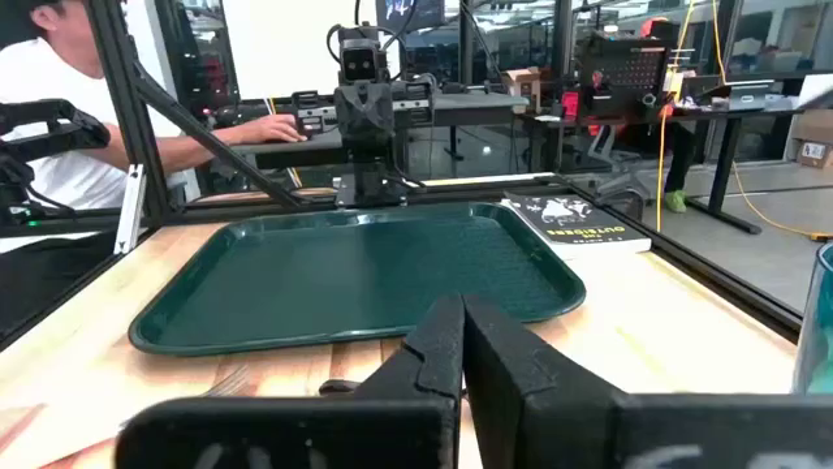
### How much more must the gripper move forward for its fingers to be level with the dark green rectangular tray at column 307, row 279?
around 37 centimeters

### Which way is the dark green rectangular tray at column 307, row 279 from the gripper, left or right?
left

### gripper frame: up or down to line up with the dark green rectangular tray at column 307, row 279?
down

